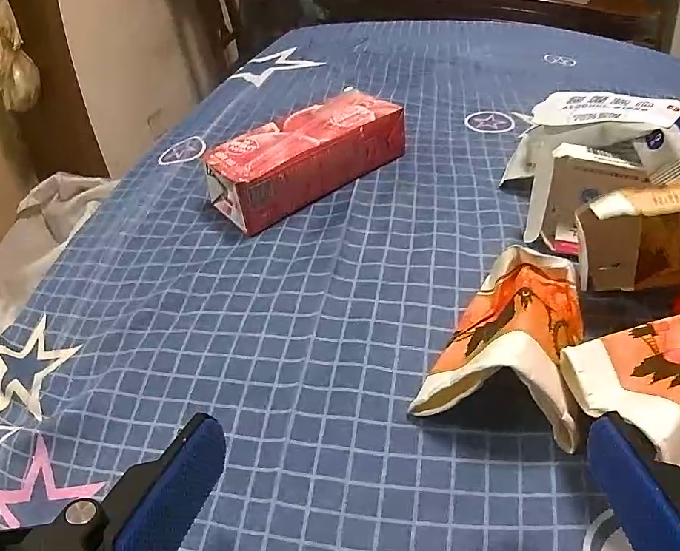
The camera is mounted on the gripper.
Between the white wipes packet at (621, 123) and the red box at (306, 160), which is at greater depth?
Between the red box at (306, 160) and the white wipes packet at (621, 123), the one that lies farther from the camera is the red box.
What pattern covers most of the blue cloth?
A grid of pale lines
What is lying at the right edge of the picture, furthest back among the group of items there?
It is a white packet with dark printing on it, which looks like a pack of wipes.
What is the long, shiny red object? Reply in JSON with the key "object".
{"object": "red package"}
